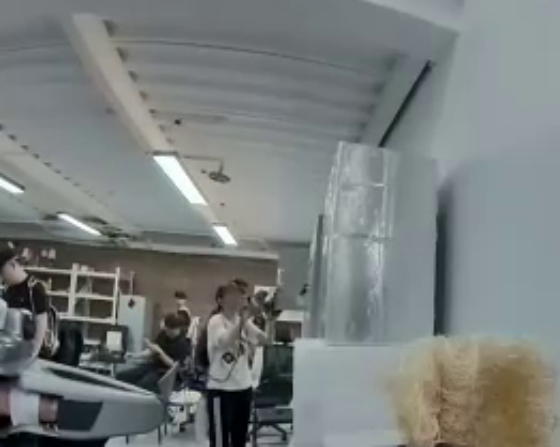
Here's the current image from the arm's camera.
Prompt: Distance of the spot at x=332, y=413 relative to the spot at x=392, y=63, in inches? Roughly is fine.
Response: 78 inches.

Prompt: What's the spatial distance between the spot at x=477, y=22 and the spot at x=398, y=306, in inches? Roughly is fine.
Response: 47 inches.

Prompt: distance from camera to the spot at x=242, y=97, in inches? Roughly is fine.
Response: 102 inches.

Prompt: How far away from the viewer does the spot at x=398, y=306 sit, in inches? Roughly is fine.
Response: 37 inches.

Prompt: Is the spot at x=392, y=63 more remote from the camera than the spot at x=332, y=413? True or false?
Response: True.

Prompt: Quick one: depth of the spot at x=477, y=22, in inches? Roughly is fine.
Response: 42 inches.

Prompt: From the camera, how far is the spot at x=402, y=403, in inches? Roughly is fine.
Response: 4 inches.

